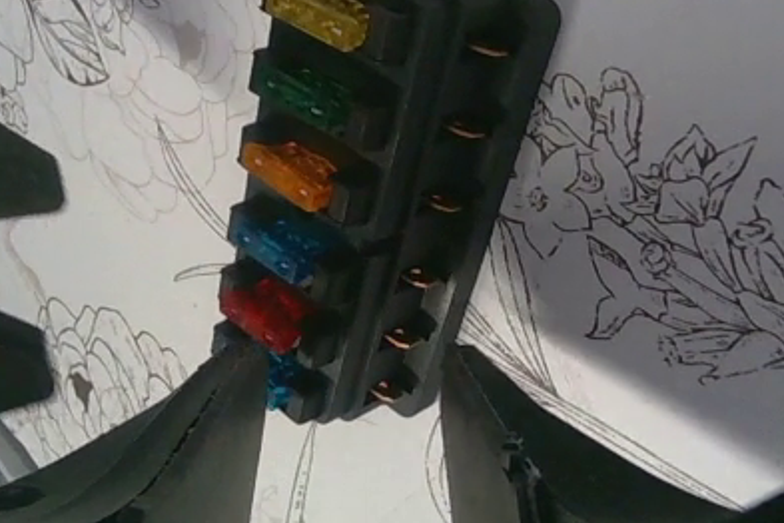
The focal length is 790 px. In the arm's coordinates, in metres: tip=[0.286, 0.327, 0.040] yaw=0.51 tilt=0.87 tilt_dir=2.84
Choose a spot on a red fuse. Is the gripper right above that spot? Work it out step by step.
Red fuse: pixel (266, 310)
Going straight down, the gripper lands at: (363, 344)
Offset right in the picture ≈ -0.018 m
Offset up in the picture ≈ 0.007 m
Picture right, in the arm's axes = (cos(yaw), sin(yaw)) = (cos(0.51), sin(0.51)) = (0.873, 0.488)
Picture up, in the arm's axes = (-sin(yaw), cos(yaw)) = (-0.488, 0.873)
Move = offset right × picture right + offset up × picture up = -0.018 × (0.873, 0.488) + 0.007 × (-0.488, 0.873) = (-0.019, -0.003) m
Goal = tip + move = (0.286, 0.327) + (-0.019, -0.003) = (0.267, 0.324) m
Distance to move = √((-0.019)² + (-0.003)²) = 0.019 m
Lined up (within 0.02 m)? 0.019 < 0.02, so yes
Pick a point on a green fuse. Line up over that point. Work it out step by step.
Green fuse: pixel (310, 94)
Going straight down, the gripper lands at: (363, 344)
Offset right in the picture ≈ -0.004 m
Offset up in the picture ≈ 0.049 m
Picture right, in the arm's axes = (cos(yaw), sin(yaw)) = (cos(0.51), sin(0.51)) = (0.873, 0.488)
Picture up, in the arm's axes = (-sin(yaw), cos(yaw)) = (-0.488, 0.873)
Move = offset right × picture right + offset up × picture up = -0.004 × (0.873, 0.488) + 0.049 × (-0.488, 0.873) = (-0.027, 0.041) m
Goal = tip + move = (0.286, 0.327) + (-0.027, 0.041) = (0.259, 0.368) m
Distance to move = √((-0.027)² + 0.041²) = 0.049 m
Already lined up (within 0.02 m)? 0.049 ≥ 0.02, so no
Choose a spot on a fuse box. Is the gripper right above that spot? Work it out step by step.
Fuse box: pixel (399, 68)
Going straight down, the gripper lands at: (363, 344)
Offset right in the picture ≈ 0.011 m
Offset up in the picture ≈ 0.053 m
Picture right, in the arm's axes = (cos(yaw), sin(yaw)) = (cos(0.51), sin(0.51)) = (0.873, 0.488)
Picture up, in the arm's axes = (-sin(yaw), cos(yaw)) = (-0.488, 0.873)
Move = offset right × picture right + offset up × picture up = 0.011 × (0.873, 0.488) + 0.053 × (-0.488, 0.873) = (-0.016, 0.052) m
Goal = tip + move = (0.286, 0.327) + (-0.016, 0.052) = (0.270, 0.379) m
Distance to move = √((-0.016)² + 0.052²) = 0.054 m
Lined up (within 0.02 m)? 0.054 ≥ 0.02, so no
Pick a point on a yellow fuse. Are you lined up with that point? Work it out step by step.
Yellow fuse: pixel (320, 10)
Going straight down, the gripper lands at: (363, 344)
Offset right in the picture ≈ 0.000 m
Offset up in the picture ≈ 0.063 m
Picture right, in the arm's axes = (cos(yaw), sin(yaw)) = (cos(0.51), sin(0.51)) = (0.873, 0.488)
Picture up, in the arm's axes = (-sin(yaw), cos(yaw)) = (-0.488, 0.873)
Move = offset right × picture right + offset up × picture up = 0.000 × (0.873, 0.488) + 0.063 × (-0.488, 0.873) = (-0.031, 0.055) m
Goal = tip + move = (0.286, 0.327) + (-0.031, 0.055) = (0.255, 0.382) m
Distance to move = √((-0.031)² + 0.055²) = 0.063 m
Lined up (within 0.02 m)? 0.063 ≥ 0.02, so no
